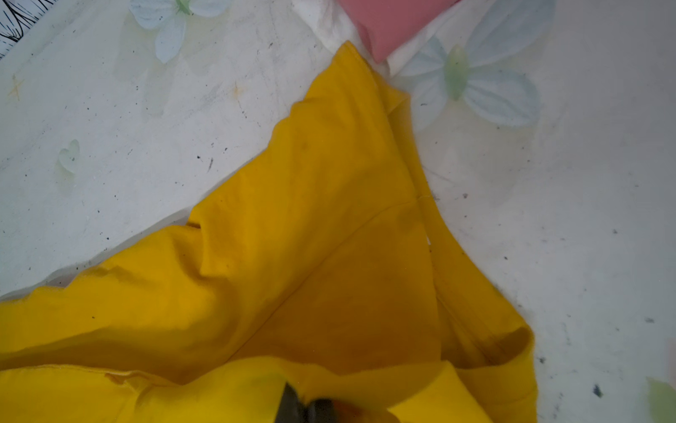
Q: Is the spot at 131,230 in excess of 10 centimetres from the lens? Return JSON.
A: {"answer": true}
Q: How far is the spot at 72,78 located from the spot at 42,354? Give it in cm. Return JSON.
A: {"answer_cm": 26.9}
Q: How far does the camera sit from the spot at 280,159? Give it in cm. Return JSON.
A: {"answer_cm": 18.5}
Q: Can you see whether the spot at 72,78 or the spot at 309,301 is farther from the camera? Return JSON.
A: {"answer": "spot at 72,78"}
